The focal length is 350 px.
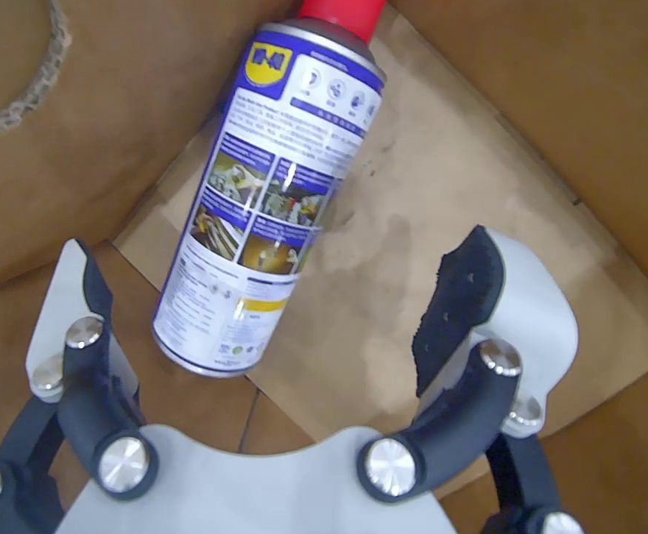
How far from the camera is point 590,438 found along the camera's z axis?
9.17 inches

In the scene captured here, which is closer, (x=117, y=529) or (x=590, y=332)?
(x=117, y=529)

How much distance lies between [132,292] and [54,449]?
5.62 inches

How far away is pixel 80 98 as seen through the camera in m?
0.088

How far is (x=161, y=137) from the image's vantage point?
15.4 cm

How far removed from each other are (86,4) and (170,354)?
0.148 m

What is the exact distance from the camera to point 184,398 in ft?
0.614

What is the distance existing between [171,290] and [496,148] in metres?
0.184

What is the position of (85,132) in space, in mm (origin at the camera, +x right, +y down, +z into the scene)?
(-81, -44, 103)

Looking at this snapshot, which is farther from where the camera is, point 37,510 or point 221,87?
point 221,87

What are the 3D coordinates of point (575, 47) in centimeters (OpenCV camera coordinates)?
(7.6, -6.5, 10.5)

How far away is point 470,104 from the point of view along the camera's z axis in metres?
0.186

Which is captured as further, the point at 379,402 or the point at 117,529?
the point at 379,402

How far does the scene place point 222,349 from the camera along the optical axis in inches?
6.56

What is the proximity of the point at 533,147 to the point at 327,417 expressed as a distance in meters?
0.208

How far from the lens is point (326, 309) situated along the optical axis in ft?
0.750

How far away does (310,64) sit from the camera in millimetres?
124

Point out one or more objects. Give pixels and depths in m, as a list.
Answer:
- box [550, 32]: 0.107 m
- can [263, 193]: 0.140 m
